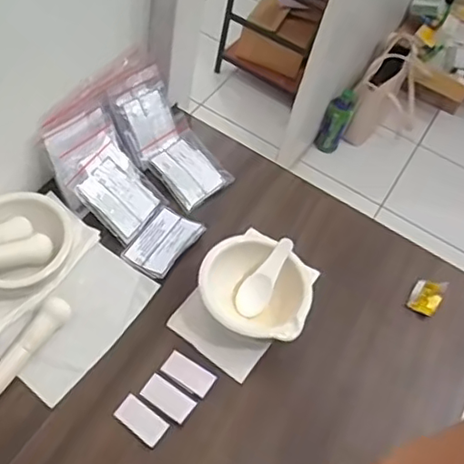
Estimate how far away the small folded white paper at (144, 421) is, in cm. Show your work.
Opposite edges: (120, 404), (161, 438)
Actual size ≈ 4.4 cm
Size in the image = sqrt((161 - 120)^2 + (438 - 404)^2) = 53 px
Focal length ≈ 590 px
Depth = focal length * actual size / size in the image = 590 * 4.4 / 53 = 49.0 cm
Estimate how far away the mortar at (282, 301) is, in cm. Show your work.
Opposite edges: (199, 267), (311, 304)
Actual size ≈ 10.7 cm
Size in the image = sqrt((311 - 199)^2 + (304 - 267)^2) = 118 px
Depth = focal length * actual size / size in the image = 590 * 10.7 / 118 = 53.5 cm
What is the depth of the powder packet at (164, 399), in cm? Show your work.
Opposite edges: (145, 384), (188, 416)
Actual size ≈ 4.5 cm
Size in the image = sqrt((188 - 145)^2 + (416 - 384)^2) = 54 px
Depth = focal length * actual size / size in the image = 590 * 4.5 / 54 = 49.2 cm
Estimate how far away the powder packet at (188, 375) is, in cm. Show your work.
Opposite edges: (166, 360), (210, 389)
Actual size ≈ 4.6 cm
Size in the image = sqrt((210 - 166)^2 + (389 - 360)^2) = 53 px
Depth = focal length * actual size / size in the image = 590 * 4.6 / 53 = 51.2 cm
